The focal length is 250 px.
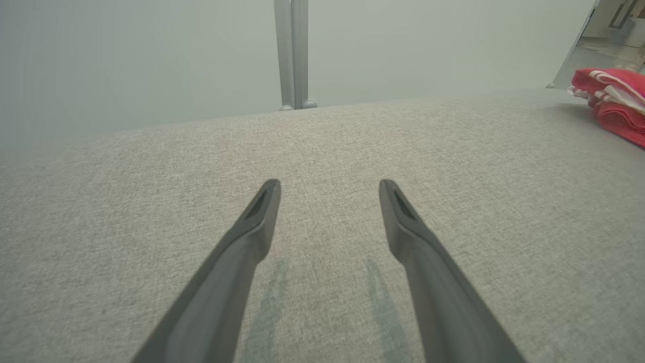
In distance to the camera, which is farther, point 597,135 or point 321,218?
point 597,135

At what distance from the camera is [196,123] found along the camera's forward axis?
0.29 meters

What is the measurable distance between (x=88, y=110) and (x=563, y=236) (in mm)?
742

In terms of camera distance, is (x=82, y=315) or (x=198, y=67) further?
(x=198, y=67)

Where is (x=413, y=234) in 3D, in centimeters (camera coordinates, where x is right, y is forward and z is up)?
(2.7, 7.5, -2.0)

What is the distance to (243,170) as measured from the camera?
19.5 cm

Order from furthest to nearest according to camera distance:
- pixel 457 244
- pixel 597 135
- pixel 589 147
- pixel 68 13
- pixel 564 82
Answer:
pixel 564 82, pixel 68 13, pixel 597 135, pixel 589 147, pixel 457 244

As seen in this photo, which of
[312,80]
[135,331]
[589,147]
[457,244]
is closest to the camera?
[135,331]

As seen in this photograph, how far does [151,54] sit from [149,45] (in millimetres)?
18

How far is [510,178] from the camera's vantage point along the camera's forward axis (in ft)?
0.65

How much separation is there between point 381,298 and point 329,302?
2.5 centimetres

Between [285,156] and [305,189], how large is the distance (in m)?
0.05

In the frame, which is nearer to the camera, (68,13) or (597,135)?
(597,135)

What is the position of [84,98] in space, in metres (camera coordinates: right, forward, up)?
(-0.482, 0.471, 0.146)

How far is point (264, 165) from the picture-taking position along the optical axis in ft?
0.66

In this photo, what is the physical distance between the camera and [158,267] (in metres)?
0.13

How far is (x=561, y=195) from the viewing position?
183 mm

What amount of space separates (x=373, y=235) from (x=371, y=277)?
2.7cm

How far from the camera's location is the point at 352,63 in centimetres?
62.6

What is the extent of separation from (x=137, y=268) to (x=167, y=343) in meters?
0.10

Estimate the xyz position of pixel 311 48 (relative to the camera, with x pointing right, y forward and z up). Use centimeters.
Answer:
(-3.0, 57.5, 28.6)

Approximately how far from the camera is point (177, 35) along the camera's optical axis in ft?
1.52

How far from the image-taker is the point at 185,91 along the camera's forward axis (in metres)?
0.53
